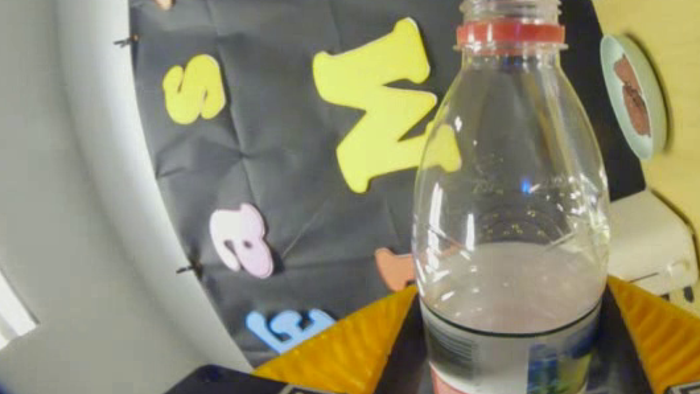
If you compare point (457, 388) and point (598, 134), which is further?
point (598, 134)

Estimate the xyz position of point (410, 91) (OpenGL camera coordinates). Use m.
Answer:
(0.119, 0.245, -0.856)

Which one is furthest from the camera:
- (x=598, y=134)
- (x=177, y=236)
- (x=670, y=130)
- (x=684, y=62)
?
(x=177, y=236)

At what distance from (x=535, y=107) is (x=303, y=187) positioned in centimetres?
100.9

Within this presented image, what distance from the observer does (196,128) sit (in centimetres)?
123.9

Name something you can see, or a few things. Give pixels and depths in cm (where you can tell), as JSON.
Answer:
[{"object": "small plate", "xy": [634, 94], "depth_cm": 47.6}, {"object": "white box", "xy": [651, 239], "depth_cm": 45.3}, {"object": "clear plastic bottle", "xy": [510, 216]}]

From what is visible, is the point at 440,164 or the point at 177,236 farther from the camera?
the point at 177,236

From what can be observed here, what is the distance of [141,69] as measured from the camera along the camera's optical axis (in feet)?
4.326

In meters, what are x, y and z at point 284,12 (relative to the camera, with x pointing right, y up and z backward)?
(-0.188, 0.491, -0.968)

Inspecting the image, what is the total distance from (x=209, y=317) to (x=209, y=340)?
22.8 centimetres

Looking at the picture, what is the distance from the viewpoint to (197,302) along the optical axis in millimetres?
1696

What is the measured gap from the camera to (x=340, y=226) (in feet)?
3.495

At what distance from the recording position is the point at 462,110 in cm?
10.2

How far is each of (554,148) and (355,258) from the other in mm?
997

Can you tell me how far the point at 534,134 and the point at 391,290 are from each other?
998mm

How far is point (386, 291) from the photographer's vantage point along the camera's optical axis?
106.0cm

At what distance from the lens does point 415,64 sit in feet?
2.725

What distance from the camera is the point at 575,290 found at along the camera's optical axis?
3.92 inches
